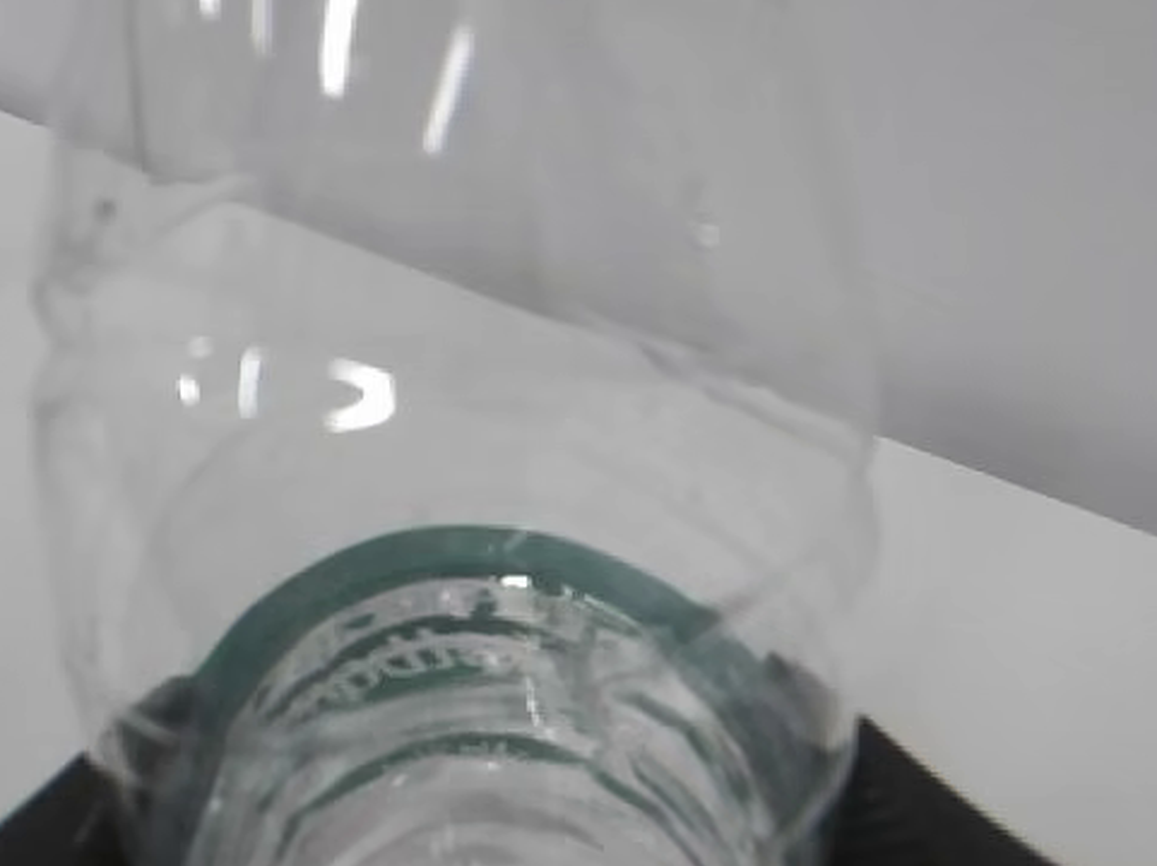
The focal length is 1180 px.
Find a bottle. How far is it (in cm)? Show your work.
Location: (410, 496)
Edge pixels: (49, 534), (869, 534)
Size in the image = 869 - 49 = 820 px
Physical size ~ 20.2 cm
Distance from the camera = focal length * physical size / size in the image = 1180 * 20.2 / 820 = 29.1 cm
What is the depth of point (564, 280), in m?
0.375
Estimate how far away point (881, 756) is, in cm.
9.8
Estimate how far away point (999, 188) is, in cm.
27.9
